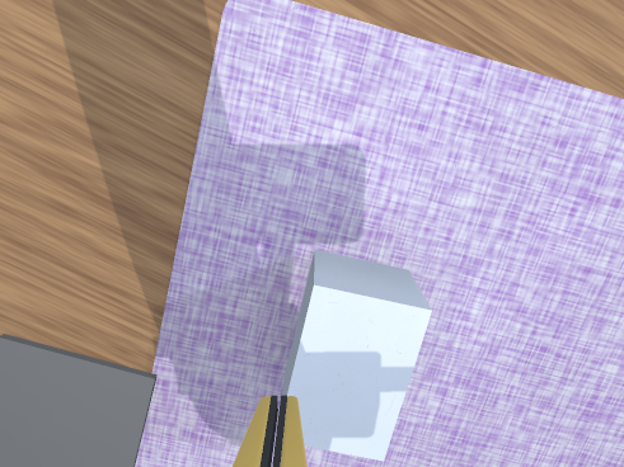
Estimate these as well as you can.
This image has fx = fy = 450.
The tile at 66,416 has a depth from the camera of 25.6 cm.
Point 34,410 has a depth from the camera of 25.6 cm.
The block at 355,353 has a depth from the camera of 19.2 cm.
